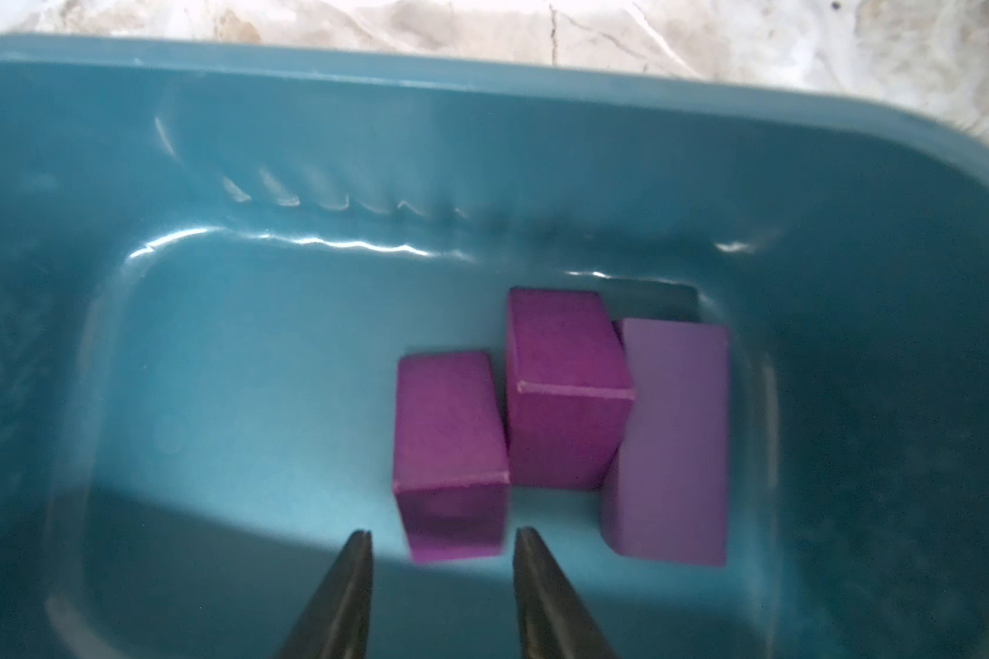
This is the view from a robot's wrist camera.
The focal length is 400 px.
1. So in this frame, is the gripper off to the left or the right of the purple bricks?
left
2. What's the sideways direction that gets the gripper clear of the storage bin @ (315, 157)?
right
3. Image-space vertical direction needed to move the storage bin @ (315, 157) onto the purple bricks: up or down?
down
